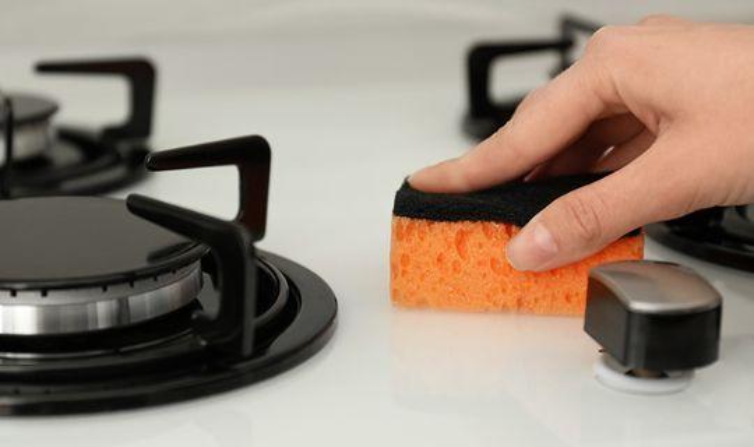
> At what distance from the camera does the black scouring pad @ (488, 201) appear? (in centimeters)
66.0 centimeters.
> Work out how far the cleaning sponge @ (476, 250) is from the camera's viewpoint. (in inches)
25.9 inches.
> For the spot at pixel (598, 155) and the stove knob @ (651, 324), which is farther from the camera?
The spot at pixel (598, 155).
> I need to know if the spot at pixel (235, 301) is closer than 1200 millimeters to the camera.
Yep.
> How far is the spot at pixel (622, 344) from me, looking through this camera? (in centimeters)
58.7 centimeters.
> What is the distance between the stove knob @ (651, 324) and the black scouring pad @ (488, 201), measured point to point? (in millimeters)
101 millimeters.
